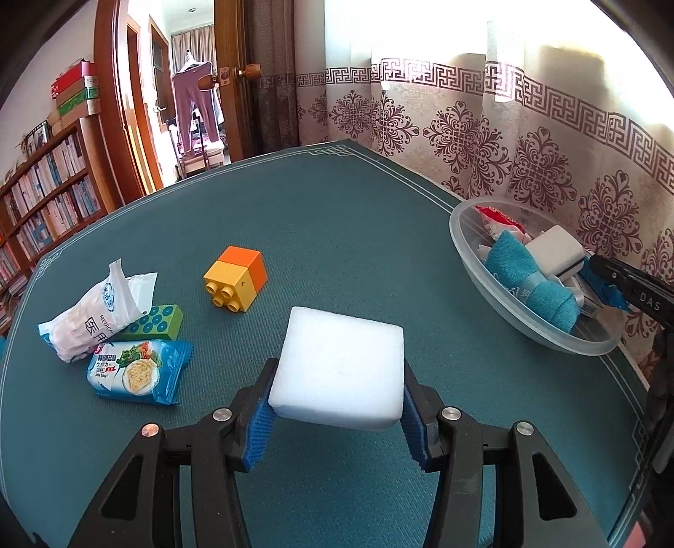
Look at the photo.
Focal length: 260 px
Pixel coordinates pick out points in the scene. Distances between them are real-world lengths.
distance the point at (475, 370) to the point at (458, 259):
12.1 centimeters
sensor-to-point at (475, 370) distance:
15.7 centimeters
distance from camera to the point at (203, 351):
16.9 centimeters
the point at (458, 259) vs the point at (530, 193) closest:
the point at (458, 259)
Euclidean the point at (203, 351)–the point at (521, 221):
38.1 centimeters
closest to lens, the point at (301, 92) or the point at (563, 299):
the point at (563, 299)
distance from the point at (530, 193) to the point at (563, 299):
25.8 centimeters
